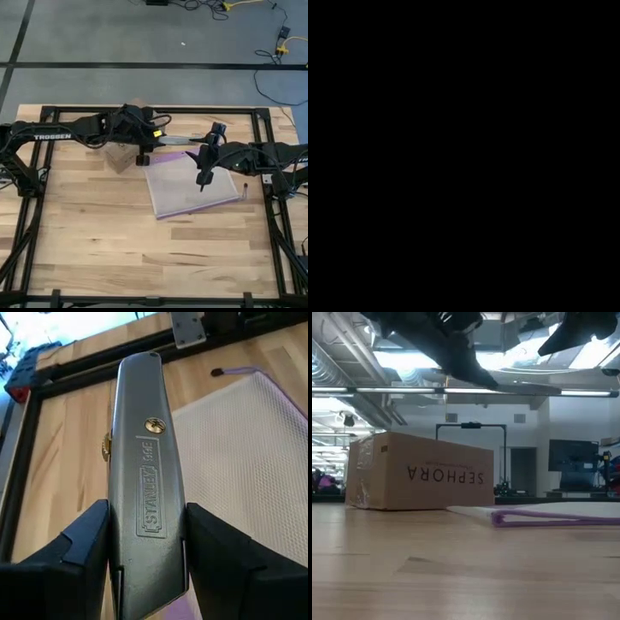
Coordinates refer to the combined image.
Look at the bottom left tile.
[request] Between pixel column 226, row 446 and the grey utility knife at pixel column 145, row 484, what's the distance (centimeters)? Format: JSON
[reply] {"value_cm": 28.5}
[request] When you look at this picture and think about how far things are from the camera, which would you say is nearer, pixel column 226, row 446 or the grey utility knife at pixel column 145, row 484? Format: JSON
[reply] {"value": "grey utility knife at pixel column 145, row 484"}
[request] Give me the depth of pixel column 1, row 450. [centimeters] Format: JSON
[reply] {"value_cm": 200.4}
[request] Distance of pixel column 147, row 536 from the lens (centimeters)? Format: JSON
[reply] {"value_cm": 9.3}
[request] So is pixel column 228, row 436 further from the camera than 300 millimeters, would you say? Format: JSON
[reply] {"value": true}
